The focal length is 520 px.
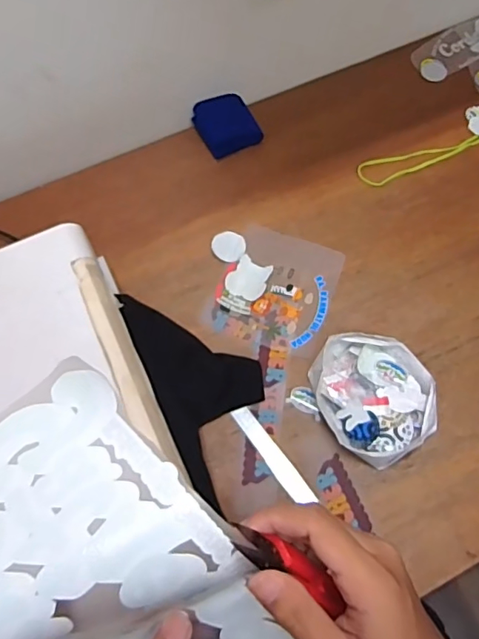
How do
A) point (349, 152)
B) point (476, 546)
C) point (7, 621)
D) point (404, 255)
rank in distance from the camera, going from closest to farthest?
point (7, 621)
point (476, 546)
point (404, 255)
point (349, 152)

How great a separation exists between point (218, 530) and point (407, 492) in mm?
574

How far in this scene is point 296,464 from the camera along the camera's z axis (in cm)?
76.9

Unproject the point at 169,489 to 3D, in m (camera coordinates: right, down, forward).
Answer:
(-0.035, 0.084, 0.266)

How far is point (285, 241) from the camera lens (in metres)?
0.926

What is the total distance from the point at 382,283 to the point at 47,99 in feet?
2.248

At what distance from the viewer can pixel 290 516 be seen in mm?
271

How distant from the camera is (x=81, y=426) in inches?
11.51

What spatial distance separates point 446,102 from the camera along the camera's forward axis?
3.351 feet

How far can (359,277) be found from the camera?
2.911ft

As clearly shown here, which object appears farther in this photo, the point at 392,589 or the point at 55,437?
the point at 55,437

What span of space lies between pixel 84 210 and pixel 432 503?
79.4 cm

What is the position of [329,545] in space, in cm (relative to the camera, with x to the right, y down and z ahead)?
(4.5, 11.1, 25.9)

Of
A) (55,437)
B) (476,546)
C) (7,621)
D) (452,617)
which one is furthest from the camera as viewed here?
(452,617)

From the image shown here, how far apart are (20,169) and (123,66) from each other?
281 millimetres

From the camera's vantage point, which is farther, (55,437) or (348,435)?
(348,435)

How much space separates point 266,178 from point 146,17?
0.352 m

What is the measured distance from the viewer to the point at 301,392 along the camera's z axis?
0.817 m

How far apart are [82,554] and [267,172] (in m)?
0.840

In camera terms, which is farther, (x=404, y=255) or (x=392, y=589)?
(x=404, y=255)

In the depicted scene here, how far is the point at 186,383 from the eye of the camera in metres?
0.799

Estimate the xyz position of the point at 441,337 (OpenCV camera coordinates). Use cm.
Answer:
(33.1, 2.9, 83.1)

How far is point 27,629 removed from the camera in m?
0.245
